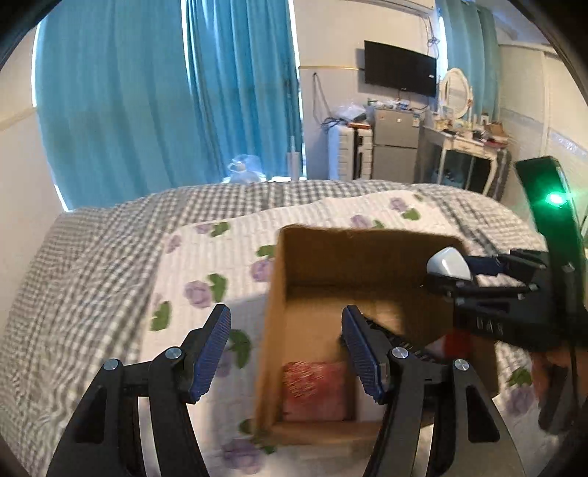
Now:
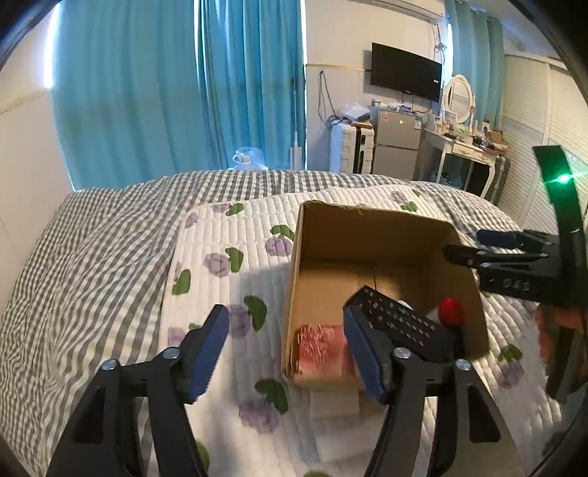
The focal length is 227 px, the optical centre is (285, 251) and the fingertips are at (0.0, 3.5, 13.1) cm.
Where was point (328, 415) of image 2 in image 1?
[317, 457]
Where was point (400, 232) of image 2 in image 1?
[398, 251]
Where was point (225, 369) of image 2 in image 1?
[207, 410]
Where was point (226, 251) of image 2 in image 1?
[208, 278]
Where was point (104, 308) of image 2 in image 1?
[84, 346]
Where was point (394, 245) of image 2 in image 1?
[393, 266]
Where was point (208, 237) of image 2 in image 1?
[190, 263]
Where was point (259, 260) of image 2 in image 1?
[243, 288]
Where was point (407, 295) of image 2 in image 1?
[410, 322]
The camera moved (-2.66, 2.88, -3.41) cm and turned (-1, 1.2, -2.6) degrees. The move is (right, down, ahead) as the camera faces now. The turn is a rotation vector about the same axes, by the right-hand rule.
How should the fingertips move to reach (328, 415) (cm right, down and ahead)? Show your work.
In image 1: (317, 457)
Lens distortion: too large to triangulate
Estimated depth ≈ 18.6 cm
Right of the camera ≈ 4.5 cm
Down from the camera ≈ 17.1 cm
From the fingertips = (right, down, depth) - fingertips = (4.5, 17.1, 18.6) - (0.0, 3.5, 13.1) = (4.5, 13.6, 5.5) cm
Is that point where the fingertips would close? no
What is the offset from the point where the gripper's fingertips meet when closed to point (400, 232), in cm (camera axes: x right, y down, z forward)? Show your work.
In image 1: (398, 251)
Lens distortion: too large to triangulate
Estimated depth ≈ 27.5 cm
Right of the camera ≈ 15.5 cm
Down from the camera ≈ -2.6 cm
From the fingertips = (right, down, depth) - fingertips = (15.5, -2.6, 27.5) - (0.0, 3.5, 13.1) = (15.5, -6.1, 14.4) cm
Is that point where the fingertips would close? no
